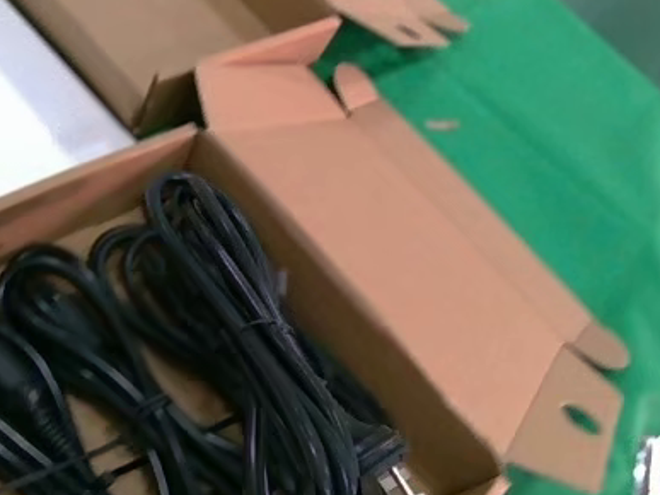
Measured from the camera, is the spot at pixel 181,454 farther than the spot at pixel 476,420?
No
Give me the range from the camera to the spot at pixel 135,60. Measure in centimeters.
45.8 centimetres
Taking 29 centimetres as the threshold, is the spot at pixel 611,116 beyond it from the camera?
Yes
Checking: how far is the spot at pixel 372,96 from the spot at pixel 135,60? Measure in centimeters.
19.0 centimetres
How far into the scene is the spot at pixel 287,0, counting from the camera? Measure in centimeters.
52.0 centimetres
